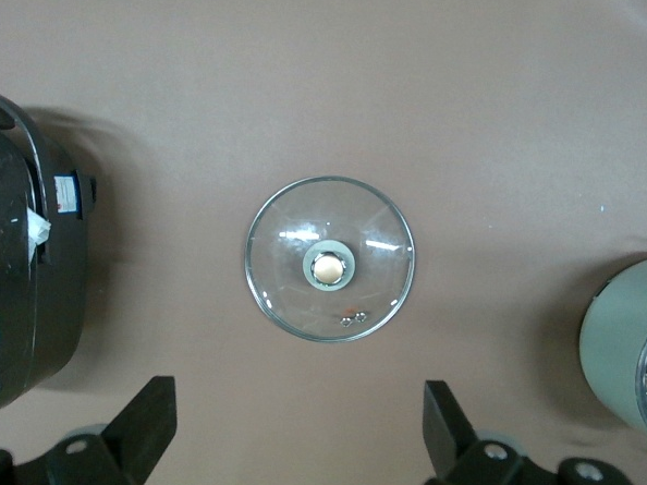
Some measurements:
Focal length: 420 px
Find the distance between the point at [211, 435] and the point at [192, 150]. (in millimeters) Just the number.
428
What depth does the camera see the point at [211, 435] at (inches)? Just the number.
25.4
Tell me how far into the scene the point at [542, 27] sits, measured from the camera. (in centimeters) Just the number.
55.8
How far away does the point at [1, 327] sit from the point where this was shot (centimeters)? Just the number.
46.0
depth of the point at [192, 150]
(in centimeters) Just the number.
59.7
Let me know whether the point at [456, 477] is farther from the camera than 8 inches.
No
